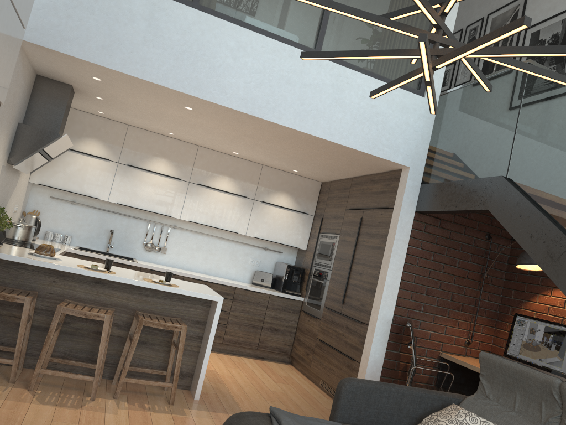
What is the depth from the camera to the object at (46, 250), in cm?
399.5
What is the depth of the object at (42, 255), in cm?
398.4
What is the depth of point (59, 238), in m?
5.749
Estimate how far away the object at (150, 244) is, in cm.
620.3
